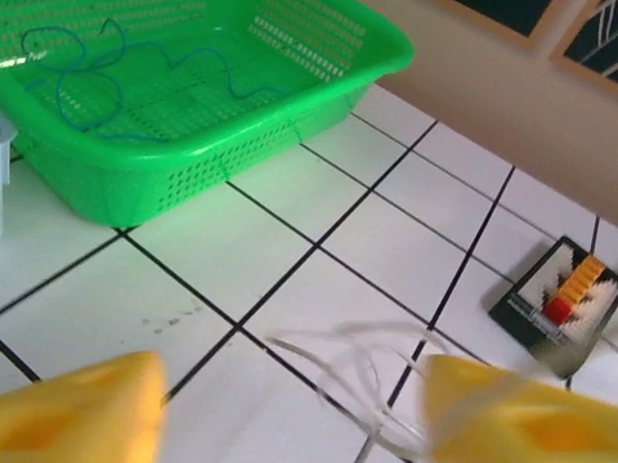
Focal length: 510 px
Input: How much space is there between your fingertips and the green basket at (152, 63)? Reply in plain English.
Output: Straight-line range from the fingertips to the green basket at (152, 63): 450 mm.
